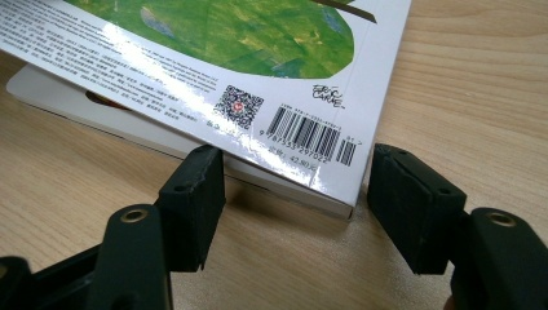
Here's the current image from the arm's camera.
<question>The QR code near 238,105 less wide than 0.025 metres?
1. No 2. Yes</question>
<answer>2</answer>
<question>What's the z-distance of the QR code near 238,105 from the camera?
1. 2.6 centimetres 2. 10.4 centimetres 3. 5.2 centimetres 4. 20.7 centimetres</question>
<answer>2</answer>
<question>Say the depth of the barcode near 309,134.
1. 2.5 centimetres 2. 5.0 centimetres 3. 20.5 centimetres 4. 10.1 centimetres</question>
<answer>4</answer>
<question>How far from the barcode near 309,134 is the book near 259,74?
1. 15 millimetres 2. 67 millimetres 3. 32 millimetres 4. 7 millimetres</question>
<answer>3</answer>
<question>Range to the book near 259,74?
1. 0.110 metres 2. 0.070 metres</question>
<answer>1</answer>
